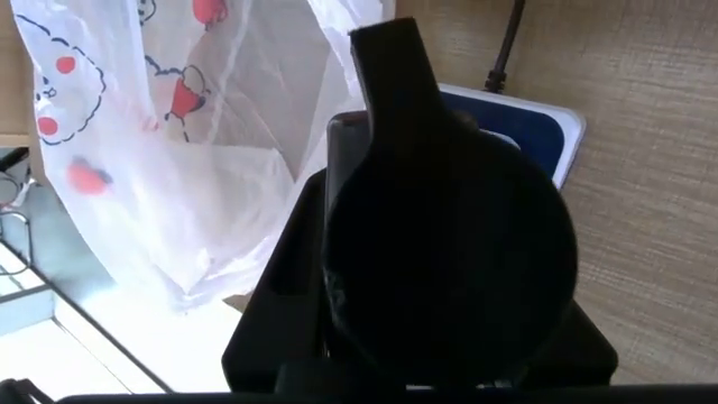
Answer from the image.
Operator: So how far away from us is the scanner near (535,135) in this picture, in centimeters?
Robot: 13.9 centimeters.
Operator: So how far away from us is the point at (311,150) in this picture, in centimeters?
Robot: 27.0 centimeters.
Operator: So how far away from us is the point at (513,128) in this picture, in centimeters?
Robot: 14.2 centimeters.
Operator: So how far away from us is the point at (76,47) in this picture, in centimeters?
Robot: 22.1 centimeters.
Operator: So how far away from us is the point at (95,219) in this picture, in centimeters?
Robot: 25.5 centimeters.
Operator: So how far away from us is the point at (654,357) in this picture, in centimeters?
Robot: 18.1 centimeters.
